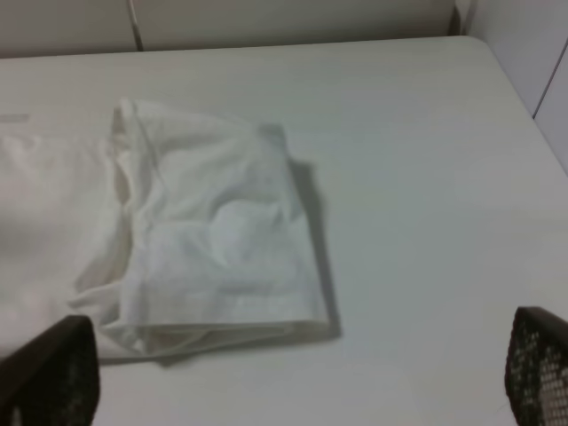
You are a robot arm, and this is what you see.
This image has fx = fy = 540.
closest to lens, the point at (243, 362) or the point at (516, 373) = The point at (516, 373).
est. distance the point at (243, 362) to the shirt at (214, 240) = 4 inches.
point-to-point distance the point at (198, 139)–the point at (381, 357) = 10 inches.
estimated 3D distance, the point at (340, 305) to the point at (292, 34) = 17 inches.
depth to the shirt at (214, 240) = 17 inches.
